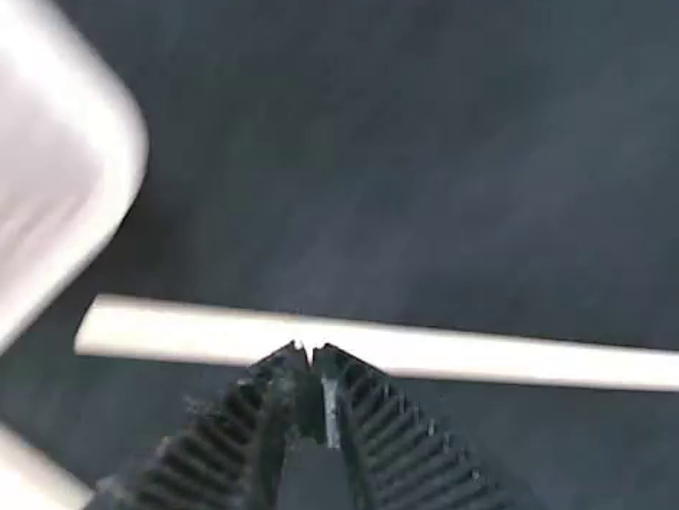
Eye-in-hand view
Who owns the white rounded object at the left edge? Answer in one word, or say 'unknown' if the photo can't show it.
Unknown
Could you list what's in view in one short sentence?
A black ribbed gripper, a long pale stick, part of a white rounded object, and another pale object at the lower left, all over a dark surface.
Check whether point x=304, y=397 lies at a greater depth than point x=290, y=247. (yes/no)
No
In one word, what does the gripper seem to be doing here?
Grasping
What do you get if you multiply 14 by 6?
It's 84
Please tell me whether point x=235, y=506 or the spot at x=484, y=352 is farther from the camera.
The spot at x=484, y=352
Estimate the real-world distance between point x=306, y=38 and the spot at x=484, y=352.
About 8.9 cm
